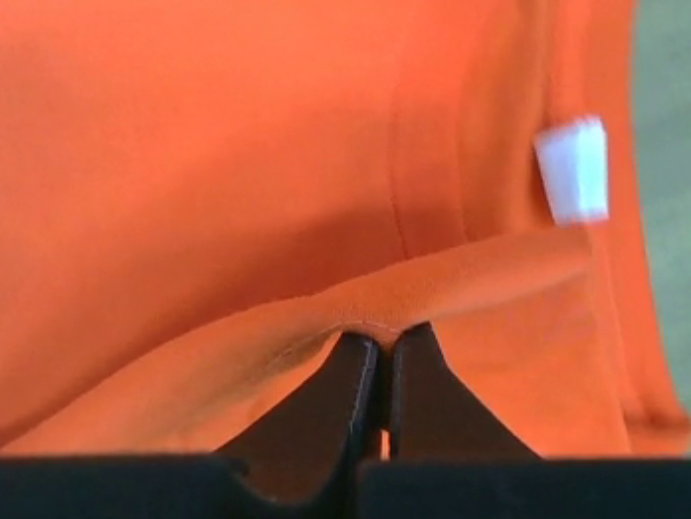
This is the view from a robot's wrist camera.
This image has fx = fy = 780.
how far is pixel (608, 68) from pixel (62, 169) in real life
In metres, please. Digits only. 0.163
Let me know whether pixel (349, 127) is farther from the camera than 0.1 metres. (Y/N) Y.
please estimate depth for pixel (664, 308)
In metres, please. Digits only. 0.259
